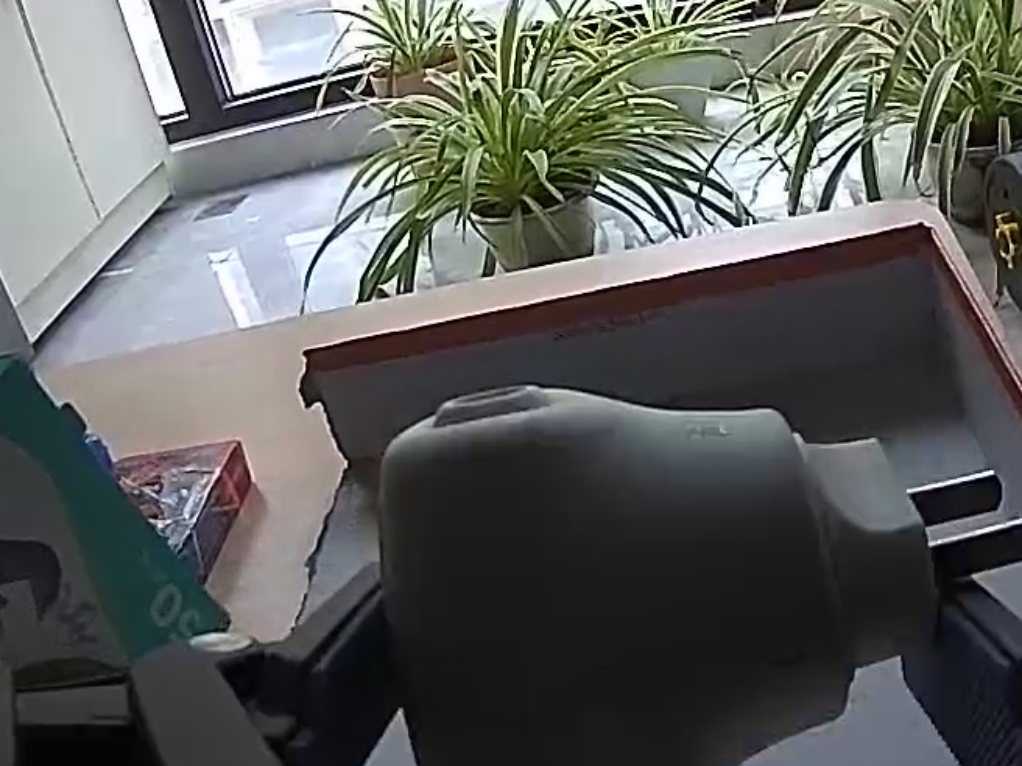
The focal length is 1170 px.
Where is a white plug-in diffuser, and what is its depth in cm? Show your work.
Position in the image: (630, 620)
Edges: (395, 668), (938, 590)
Size in the image = √((938 - 395)² + (668 - 590)²) = 549 px
Actual size ≈ 5.5 cm
Depth = focal length · actual size / size in the image = 1170 · 5.5 / 549 = 11.7 cm
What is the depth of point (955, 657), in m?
0.11
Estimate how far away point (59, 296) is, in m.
1.60
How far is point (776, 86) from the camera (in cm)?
173.2
